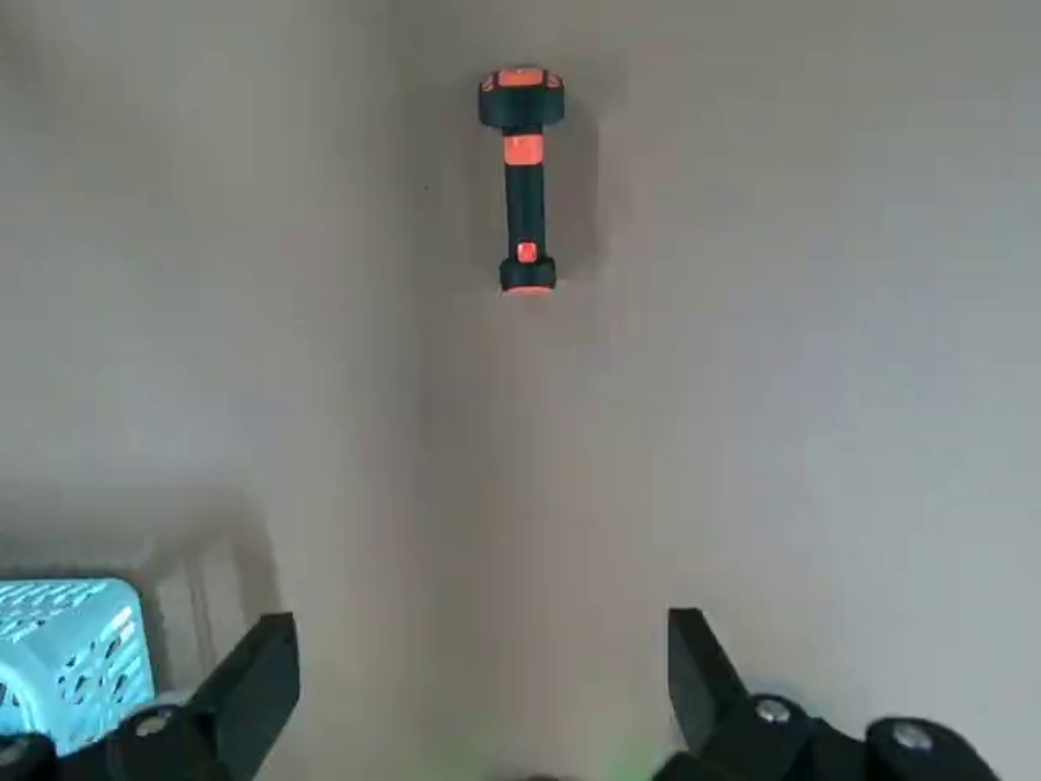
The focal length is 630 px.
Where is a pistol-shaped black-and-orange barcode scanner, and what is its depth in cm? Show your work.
Pixel: (518, 98)
Endpoints: (521, 67), (521, 293)
Size in the image = 293 - 67 = 226 px
Real size ~ 17.3 cm
Distance = focal length * real size / size in the image = 630 * 17.3 / 226 = 48.2 cm
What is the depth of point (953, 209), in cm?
56.1
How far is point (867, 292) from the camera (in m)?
0.58
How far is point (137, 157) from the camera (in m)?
0.56
